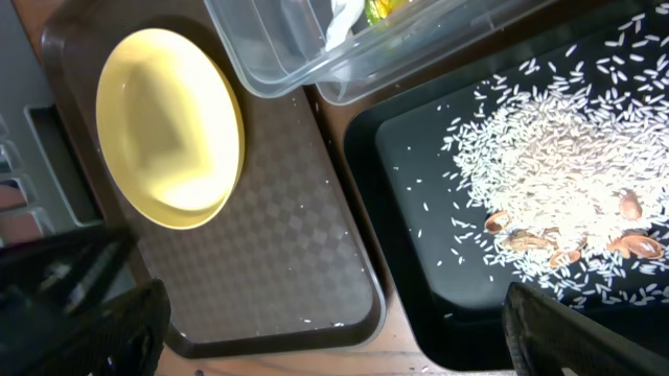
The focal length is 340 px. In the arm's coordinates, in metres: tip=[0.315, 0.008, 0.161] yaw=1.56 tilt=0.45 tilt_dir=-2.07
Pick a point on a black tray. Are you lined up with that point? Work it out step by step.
Black tray: at (395, 134)
Spot straight below the gripper: (424, 189)
Offset right in the picture ≈ -0.022 m
Offset up in the picture ≈ 0.038 m
Picture right, in the arm's axes = (cos(yaw), sin(yaw)) = (cos(1.56), sin(1.56)) = (0.011, 1.000)
Picture up, in the arm's axes = (-sin(yaw), cos(yaw)) = (-1.000, 0.011)
Move = offset right · picture right + offset up · picture up = -0.022 · (0.011, 1.000) + 0.038 · (-1.000, 0.011) = (-0.038, -0.022) m
Target = tip + move = (0.315, 0.008) + (-0.038, -0.022) = (0.277, -0.014) m
Distance to move = √((-0.038)² + (-0.022)²) = 0.044 m
Lined up (within 0.02 m)? 0.044 ≥ 0.02, so no
